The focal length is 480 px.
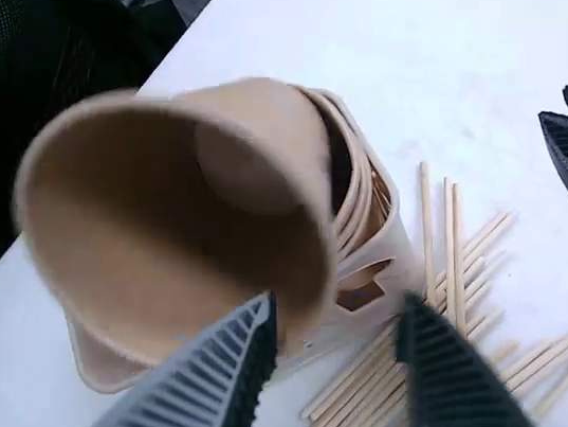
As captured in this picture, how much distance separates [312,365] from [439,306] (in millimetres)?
89

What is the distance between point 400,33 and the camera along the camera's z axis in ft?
1.104

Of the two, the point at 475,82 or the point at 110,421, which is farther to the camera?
the point at 475,82

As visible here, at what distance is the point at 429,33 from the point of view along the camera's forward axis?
331mm

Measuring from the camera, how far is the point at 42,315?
1.205 feet

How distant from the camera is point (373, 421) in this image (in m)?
0.291

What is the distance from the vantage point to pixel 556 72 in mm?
306

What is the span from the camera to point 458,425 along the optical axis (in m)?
0.085

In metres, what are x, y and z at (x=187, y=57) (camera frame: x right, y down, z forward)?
(-0.074, -0.120, 0.375)

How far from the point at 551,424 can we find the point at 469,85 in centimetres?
21.3

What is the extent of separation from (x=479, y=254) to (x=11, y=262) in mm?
346

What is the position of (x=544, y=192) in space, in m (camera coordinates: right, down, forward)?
(0.161, -0.013, 0.296)

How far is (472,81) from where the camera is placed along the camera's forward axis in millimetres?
319

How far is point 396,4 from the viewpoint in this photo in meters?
0.341

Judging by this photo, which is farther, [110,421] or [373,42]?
[373,42]

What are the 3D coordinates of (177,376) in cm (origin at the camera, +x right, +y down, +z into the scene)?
(-2.2, 3.3, 9.9)

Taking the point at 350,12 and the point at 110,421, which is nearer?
the point at 110,421

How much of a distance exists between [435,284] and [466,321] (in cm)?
2.9

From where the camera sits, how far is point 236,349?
0.110m

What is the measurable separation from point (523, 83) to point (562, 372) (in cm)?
17.9

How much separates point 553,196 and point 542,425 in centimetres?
13.5
